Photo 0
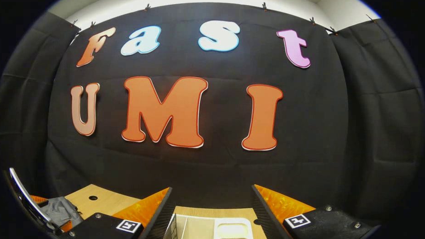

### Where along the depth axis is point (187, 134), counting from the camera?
Somewhere near 567 mm.

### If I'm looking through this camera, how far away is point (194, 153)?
Point (194, 153) sits about 575 mm away.

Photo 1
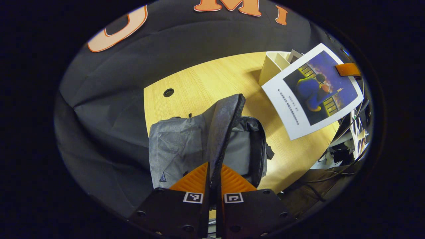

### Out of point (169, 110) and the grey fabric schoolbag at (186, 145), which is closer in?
Going with the grey fabric schoolbag at (186, 145).

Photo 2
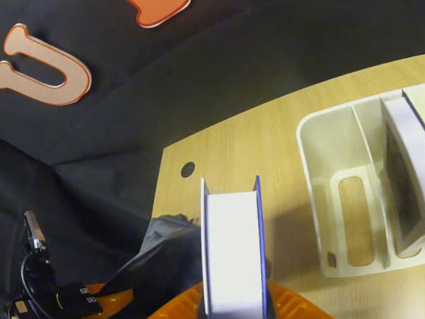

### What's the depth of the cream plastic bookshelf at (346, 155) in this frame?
About 372 mm from the camera.

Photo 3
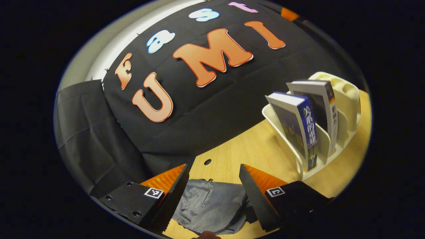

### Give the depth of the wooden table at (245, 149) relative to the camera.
Depth: 477 mm.

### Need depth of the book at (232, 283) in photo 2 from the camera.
Roughly 119 mm.

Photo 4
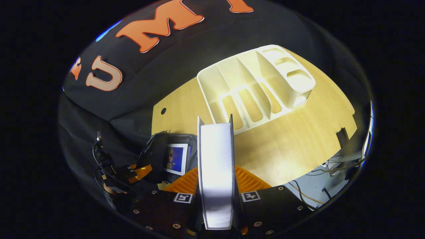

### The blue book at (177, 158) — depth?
It's roughly 439 mm from the lens.

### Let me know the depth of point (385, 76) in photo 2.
Estimated at 458 mm.

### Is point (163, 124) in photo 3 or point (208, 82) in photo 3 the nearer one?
Point (208, 82) in photo 3 is closest.

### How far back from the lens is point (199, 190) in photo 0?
It's 597 mm away.

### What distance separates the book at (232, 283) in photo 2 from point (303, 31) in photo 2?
The distance is about 524 mm.

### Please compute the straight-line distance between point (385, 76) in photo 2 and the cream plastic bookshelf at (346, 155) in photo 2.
Estimated: 319 mm.

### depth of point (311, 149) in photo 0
The camera is 565 mm from point (311, 149) in photo 0.

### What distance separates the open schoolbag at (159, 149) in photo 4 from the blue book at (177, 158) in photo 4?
96 mm or so.

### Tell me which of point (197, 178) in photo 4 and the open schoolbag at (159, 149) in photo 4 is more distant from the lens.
The open schoolbag at (159, 149) in photo 4 is further.

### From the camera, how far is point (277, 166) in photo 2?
I'd say 539 mm.

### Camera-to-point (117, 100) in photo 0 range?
561 mm, roughly.

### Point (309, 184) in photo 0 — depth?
Depth: 572 mm.

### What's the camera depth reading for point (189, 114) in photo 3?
637 mm from the camera.

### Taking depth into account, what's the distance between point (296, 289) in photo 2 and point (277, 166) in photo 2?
It's about 304 mm.

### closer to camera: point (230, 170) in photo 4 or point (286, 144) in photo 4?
Point (230, 170) in photo 4 is in front.

